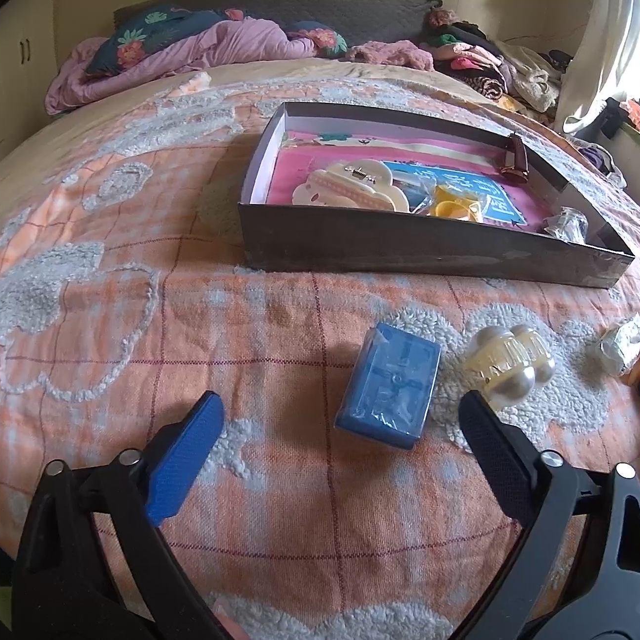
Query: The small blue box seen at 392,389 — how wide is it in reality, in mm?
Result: Approx. 31mm.
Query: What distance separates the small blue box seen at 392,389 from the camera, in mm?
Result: Approx. 106mm.
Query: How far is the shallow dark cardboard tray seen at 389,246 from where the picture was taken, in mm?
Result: Approx. 149mm.
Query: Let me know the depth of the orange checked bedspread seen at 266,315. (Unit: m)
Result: Approx. 0.137m.
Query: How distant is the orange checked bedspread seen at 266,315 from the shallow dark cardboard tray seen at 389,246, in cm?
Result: Approx. 6.9cm.
